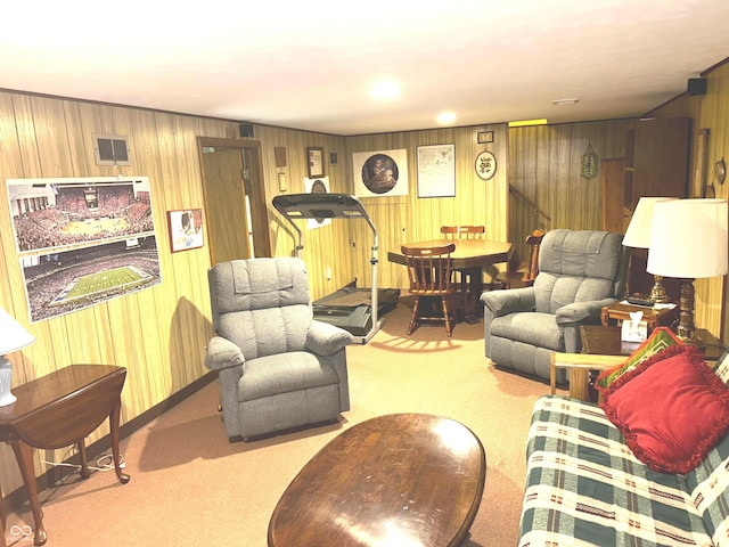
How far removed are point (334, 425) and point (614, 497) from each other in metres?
1.98

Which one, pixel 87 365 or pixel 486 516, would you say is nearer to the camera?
pixel 486 516

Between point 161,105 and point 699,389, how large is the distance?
11.6 ft

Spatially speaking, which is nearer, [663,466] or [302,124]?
[663,466]

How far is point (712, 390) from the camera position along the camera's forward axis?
79.4 inches

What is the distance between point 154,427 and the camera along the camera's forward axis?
3.63 m

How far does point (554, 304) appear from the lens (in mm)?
4242

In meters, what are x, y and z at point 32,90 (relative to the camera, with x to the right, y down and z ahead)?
(-1.81, -1.00, 2.83)

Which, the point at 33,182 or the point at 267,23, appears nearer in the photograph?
the point at 267,23

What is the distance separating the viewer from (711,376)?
6.86 feet

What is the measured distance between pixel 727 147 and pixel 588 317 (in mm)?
1341

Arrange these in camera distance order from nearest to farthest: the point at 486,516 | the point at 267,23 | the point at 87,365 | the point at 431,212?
1. the point at 267,23
2. the point at 486,516
3. the point at 87,365
4. the point at 431,212

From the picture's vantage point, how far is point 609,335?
313 centimetres

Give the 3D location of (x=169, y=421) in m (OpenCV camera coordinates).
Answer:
(-1.40, 1.06, 3.72)

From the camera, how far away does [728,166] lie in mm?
3119

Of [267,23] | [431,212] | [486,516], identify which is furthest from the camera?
[431,212]

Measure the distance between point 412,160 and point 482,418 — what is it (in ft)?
13.9

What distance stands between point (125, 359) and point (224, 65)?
6.86 feet

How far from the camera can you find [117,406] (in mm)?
2934

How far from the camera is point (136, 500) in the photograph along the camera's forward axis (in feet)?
9.12

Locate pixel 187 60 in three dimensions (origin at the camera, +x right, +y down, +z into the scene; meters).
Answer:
(-0.82, -0.98, 2.41)

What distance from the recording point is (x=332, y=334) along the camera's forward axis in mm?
3441

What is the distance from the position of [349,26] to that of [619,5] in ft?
3.32
